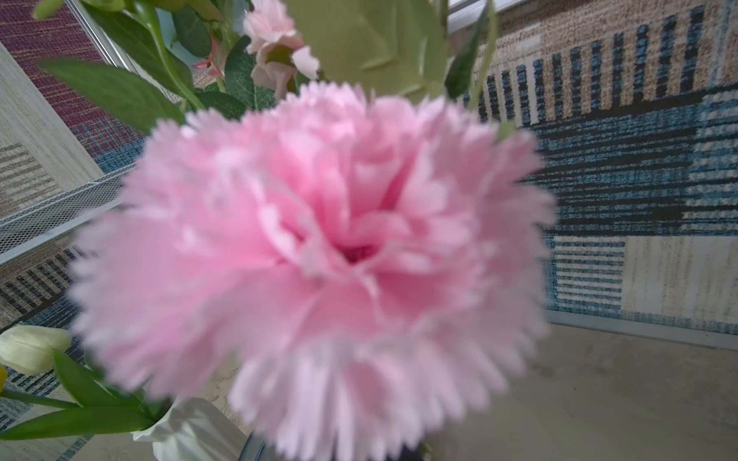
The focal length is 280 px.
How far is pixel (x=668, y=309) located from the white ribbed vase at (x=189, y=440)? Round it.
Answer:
Roughly 0.56m.
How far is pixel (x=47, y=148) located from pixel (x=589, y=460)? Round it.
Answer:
Roughly 0.96m.
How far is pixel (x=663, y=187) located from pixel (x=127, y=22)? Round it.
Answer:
Roughly 0.45m.
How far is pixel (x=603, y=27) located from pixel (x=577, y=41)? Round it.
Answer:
Roughly 0.02m.
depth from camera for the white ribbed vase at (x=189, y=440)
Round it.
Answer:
It's 0.27m away.
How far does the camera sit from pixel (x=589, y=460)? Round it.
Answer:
Roughly 0.27m.
